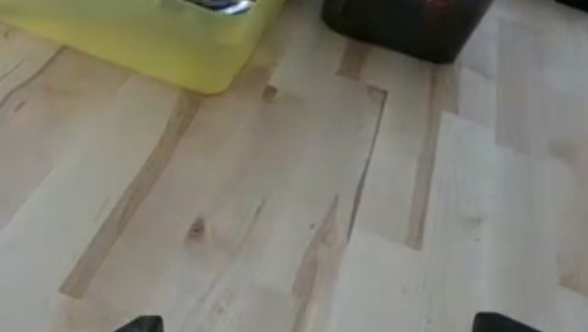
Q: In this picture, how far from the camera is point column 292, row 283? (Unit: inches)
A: Looks like 12.5 in.
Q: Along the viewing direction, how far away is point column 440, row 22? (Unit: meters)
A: It's roughly 0.499 m from the lens.
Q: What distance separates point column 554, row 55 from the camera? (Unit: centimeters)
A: I'd say 58.4 cm.
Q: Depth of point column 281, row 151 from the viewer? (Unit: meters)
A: It's 0.395 m away.
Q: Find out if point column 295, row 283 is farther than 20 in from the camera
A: No.
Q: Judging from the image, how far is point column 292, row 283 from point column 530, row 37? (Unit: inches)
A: I get 16.2 in.
